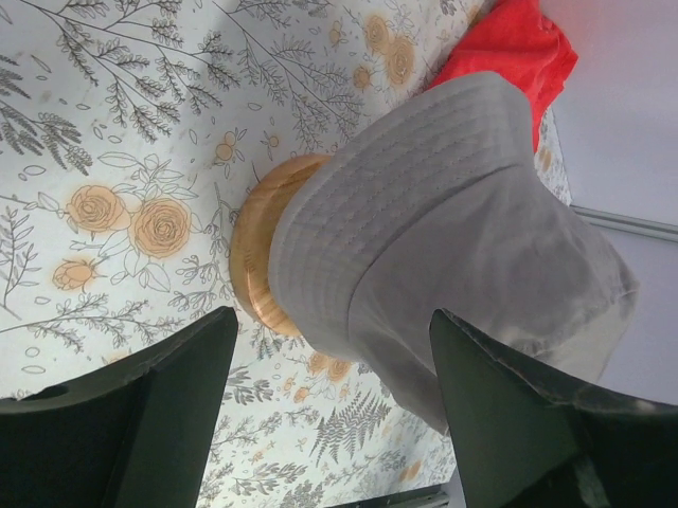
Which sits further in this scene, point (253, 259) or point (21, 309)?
point (253, 259)

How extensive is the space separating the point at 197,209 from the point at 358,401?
13.10 inches

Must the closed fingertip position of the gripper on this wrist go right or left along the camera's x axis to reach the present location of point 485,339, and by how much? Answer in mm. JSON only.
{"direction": "right", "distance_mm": 42}

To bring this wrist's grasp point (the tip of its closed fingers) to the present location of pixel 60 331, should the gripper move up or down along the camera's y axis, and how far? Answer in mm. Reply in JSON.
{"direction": "down", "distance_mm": 23}

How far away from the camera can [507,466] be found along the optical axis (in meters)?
0.081

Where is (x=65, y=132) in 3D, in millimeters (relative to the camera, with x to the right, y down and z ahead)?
(-142, -65, 209)

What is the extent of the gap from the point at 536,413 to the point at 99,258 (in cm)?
24.5

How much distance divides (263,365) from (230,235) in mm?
130

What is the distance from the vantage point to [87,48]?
0.675ft

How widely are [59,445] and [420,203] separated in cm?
16.9

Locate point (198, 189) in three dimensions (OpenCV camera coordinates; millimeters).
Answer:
(-95, -46, 273)

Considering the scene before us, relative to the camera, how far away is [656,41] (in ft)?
1.657

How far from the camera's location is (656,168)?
0.727 m

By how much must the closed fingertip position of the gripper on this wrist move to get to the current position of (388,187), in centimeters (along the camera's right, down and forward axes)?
(2.6, -5.3, 5.0)

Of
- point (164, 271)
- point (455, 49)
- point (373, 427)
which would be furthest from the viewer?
point (373, 427)

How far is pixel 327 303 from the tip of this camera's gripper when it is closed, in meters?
0.086

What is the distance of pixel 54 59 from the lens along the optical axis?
19.8 cm

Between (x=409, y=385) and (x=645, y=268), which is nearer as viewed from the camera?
(x=409, y=385)

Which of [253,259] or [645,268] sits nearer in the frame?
[253,259]

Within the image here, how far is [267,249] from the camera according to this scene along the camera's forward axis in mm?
302

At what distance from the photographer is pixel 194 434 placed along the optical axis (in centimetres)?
10.7

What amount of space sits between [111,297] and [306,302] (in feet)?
0.394

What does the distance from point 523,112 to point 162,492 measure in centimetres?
22.5

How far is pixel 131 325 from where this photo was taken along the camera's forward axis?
0.871 feet

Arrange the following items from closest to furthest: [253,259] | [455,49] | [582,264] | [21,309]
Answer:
[582,264]
[21,309]
[253,259]
[455,49]

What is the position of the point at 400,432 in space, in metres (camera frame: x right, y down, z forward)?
(0.090, 0.265, 0.628)

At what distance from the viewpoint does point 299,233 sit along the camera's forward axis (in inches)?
8.81
